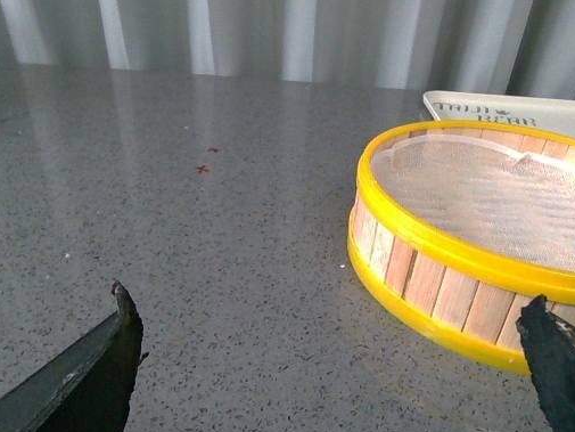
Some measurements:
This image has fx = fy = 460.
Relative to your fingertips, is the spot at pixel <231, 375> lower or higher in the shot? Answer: lower
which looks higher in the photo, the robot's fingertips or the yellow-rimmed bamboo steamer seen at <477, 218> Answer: the yellow-rimmed bamboo steamer seen at <477, 218>
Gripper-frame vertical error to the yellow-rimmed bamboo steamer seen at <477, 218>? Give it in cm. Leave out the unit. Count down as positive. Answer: 9.0
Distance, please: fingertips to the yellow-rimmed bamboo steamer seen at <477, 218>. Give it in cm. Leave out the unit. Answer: 26.2
